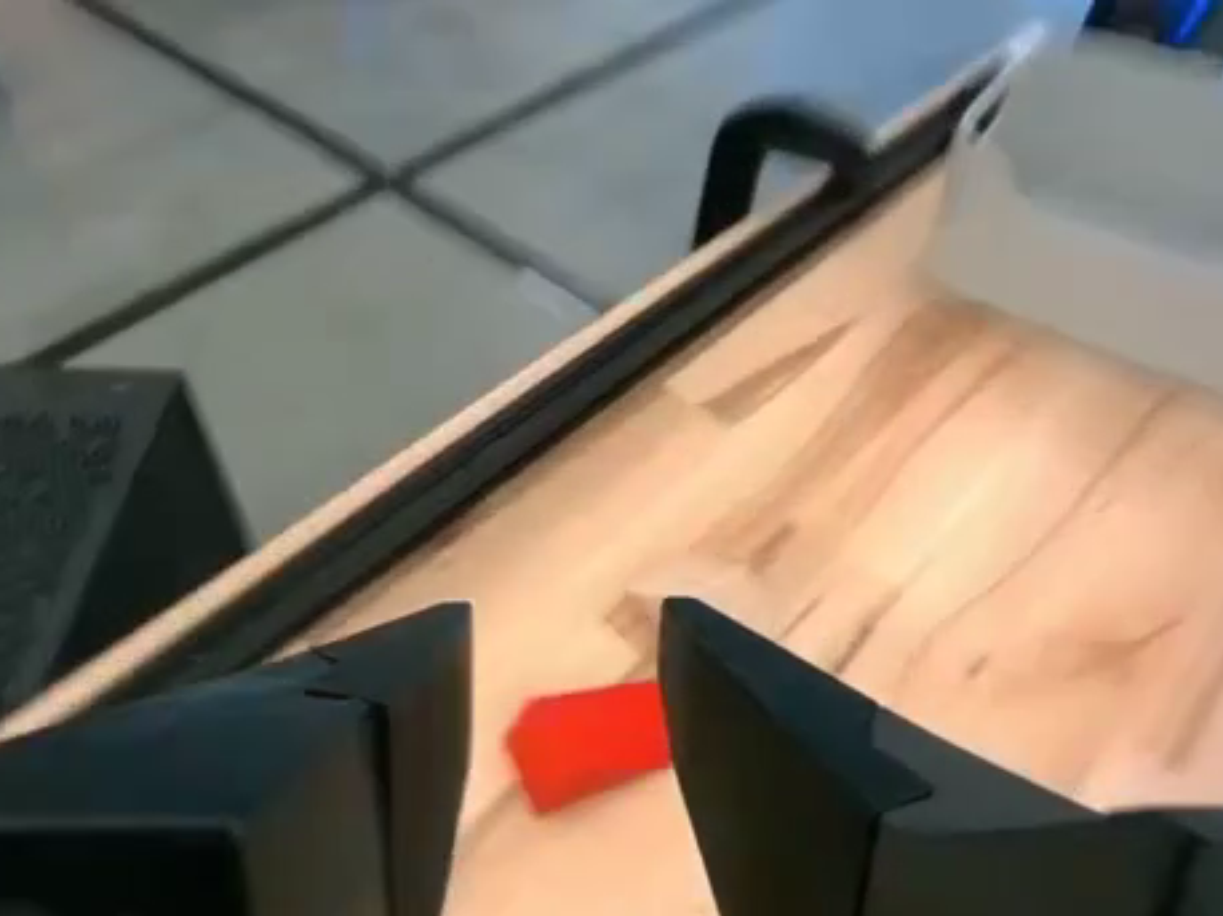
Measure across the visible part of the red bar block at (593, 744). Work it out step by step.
True size ≈ 3.2 cm
Edges: (573, 693), (609, 785)
Apparent size = √((609 - 573)² + (785 - 693)²) = 99 px
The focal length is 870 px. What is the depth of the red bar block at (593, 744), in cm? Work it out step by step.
Depth = focal length × true size / apparent size = 870 × 3.2 / 99 = 28.1 cm
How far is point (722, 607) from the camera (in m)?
0.33
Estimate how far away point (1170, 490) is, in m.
0.35
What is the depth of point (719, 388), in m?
0.40
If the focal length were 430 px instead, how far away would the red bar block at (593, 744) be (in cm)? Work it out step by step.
Depth = focal length × true size / apparent size = 430 × 3.2 / 99 = 13.9 cm
